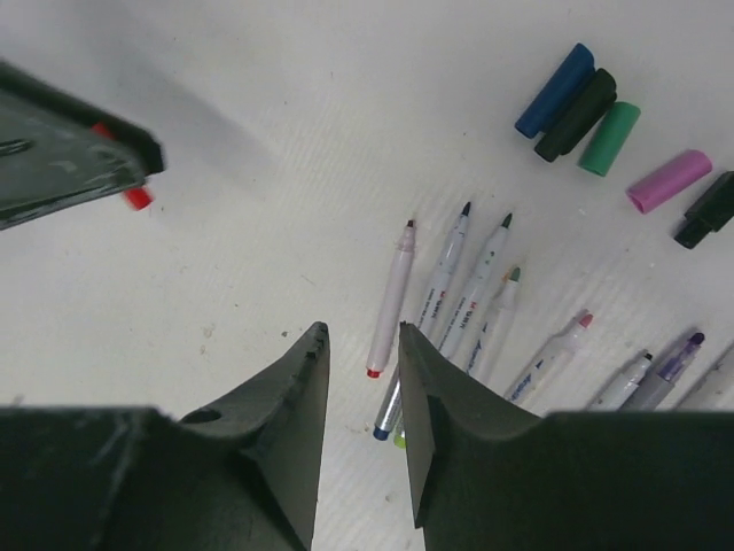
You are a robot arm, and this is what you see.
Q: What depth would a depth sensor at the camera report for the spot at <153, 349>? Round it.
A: Its depth is about 29cm.
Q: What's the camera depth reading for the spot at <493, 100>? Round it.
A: That's 21cm.
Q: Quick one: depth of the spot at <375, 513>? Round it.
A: Around 26cm.
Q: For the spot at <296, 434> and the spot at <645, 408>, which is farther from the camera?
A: The farther one is the spot at <645, 408>.
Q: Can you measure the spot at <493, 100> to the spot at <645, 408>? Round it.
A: Looks like 16cm.
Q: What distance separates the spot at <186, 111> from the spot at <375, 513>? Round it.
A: Roughly 26cm in a straight line.
